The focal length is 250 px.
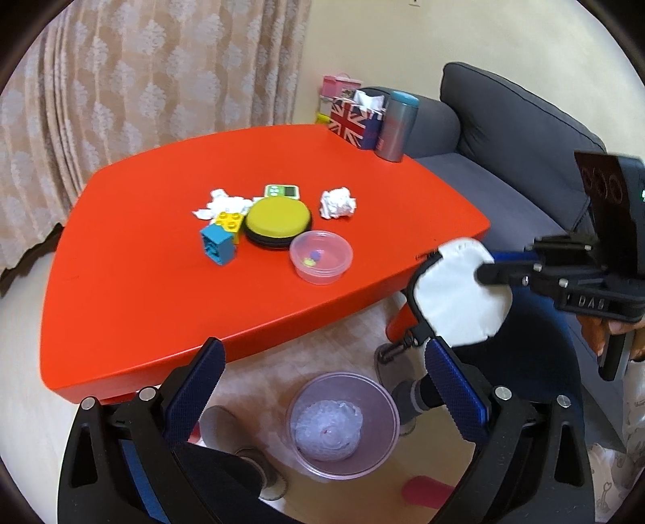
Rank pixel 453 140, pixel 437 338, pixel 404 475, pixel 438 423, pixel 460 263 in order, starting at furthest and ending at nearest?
pixel 453 140, pixel 438 423, pixel 404 475, pixel 460 263, pixel 437 338

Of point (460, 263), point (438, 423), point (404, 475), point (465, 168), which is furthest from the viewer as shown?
point (465, 168)

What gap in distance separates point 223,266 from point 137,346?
119 mm

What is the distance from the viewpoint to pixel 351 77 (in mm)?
1292

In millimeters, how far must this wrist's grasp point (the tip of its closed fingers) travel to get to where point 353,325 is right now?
661

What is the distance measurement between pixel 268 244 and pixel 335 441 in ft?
1.591

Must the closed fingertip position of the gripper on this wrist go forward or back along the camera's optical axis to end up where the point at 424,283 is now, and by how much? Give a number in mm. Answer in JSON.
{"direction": "forward", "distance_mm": 43}

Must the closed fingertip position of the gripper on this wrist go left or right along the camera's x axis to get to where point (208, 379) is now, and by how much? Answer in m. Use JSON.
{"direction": "left", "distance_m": 0.049}

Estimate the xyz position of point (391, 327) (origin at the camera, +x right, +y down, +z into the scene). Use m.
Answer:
(0.203, 0.166, 0.729)

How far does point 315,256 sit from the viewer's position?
258 millimetres

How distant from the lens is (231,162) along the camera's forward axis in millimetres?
397

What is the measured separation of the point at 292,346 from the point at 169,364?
540mm

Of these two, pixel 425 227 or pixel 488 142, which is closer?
pixel 425 227

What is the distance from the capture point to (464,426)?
0.065 metres

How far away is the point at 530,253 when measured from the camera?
147 millimetres

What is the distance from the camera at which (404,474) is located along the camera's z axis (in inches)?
18.41

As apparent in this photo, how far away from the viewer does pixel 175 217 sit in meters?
0.279

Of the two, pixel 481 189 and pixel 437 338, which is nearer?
pixel 437 338

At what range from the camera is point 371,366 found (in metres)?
0.683

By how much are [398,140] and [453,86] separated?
668 millimetres

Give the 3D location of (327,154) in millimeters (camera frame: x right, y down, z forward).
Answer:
(4, -245, 468)

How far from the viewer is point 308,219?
0.273 m

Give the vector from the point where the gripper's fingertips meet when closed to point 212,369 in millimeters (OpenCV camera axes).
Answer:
(-49, 7, -37)

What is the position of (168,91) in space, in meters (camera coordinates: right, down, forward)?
(-0.714, -0.827, 0.721)

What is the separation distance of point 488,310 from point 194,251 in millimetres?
289

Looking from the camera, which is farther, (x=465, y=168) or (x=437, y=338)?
(x=465, y=168)

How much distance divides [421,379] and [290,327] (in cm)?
42.5
